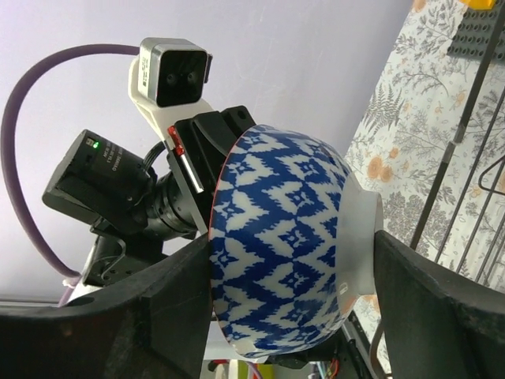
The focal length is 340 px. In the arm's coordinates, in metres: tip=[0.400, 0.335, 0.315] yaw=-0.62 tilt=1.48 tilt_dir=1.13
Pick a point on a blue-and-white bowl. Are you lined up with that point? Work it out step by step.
Blue-and-white bowl: at (296, 223)
Where the gripper would land, going straight down: right of the picture
Offset right in the picture ≈ 0.024 m (measured in the arm's xy plane; from this camera angle, the point appears left of the landing spot)
Offset up in the picture ≈ -0.006 m
Picture right, in the arm's axes = (cos(yaw), sin(yaw)) = (cos(-0.62), sin(-0.62)) = (0.814, -0.581)
Picture up, in the arm's axes = (-sin(yaw), cos(yaw)) = (0.581, 0.814)
Move = offset right * picture right + offset up * picture up = 0.024 * (0.814, -0.581) + (-0.006) * (0.581, 0.814) = (0.016, -0.019) m
Target = tip + move = (0.400, 0.335) + (0.016, -0.019) = (0.416, 0.316) m
Distance to move = sqrt(0.016^2 + (-0.019)^2) = 0.025 m
Lined up (within 0.02 m)? 0.025 >= 0.02, so no
